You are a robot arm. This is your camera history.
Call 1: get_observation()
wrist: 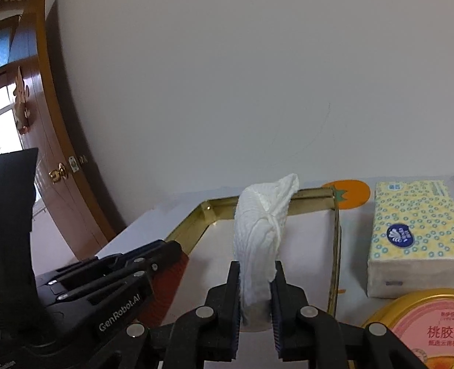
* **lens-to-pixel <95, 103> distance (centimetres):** 58.9
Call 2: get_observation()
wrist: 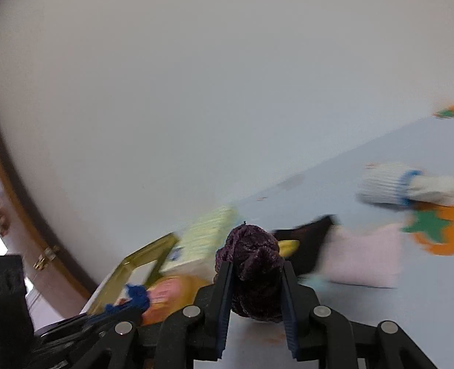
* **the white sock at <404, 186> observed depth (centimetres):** 17.2
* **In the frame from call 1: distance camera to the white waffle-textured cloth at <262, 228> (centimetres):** 10.6
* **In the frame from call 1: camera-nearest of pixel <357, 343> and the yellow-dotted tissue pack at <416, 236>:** pixel <357, 343>
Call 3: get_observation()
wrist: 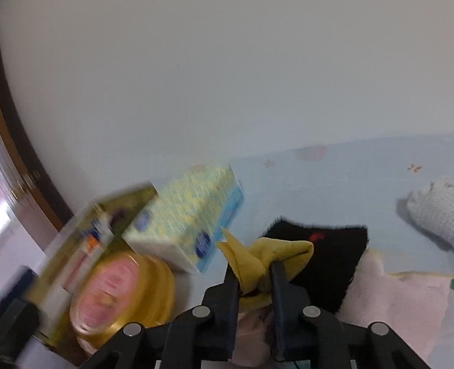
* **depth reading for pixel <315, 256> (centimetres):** 14.9
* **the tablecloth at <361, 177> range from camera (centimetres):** 24.5
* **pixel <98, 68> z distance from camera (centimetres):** 42.5
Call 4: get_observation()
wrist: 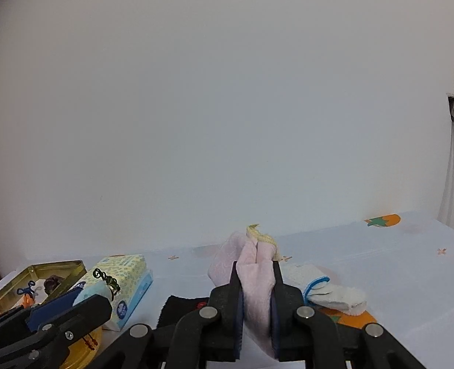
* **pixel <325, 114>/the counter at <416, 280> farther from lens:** pixel <325, 114>
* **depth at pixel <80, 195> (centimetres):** 46.6
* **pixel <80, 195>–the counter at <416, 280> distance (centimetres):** 66.5
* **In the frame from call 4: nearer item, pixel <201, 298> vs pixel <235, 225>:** pixel <201, 298>
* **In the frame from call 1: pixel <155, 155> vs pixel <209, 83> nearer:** pixel <209, 83>
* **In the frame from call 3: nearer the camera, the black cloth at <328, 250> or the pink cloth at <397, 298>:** pink cloth
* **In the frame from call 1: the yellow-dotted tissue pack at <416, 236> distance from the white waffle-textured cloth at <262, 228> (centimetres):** 12.0
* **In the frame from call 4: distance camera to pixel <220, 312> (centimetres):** 7.6
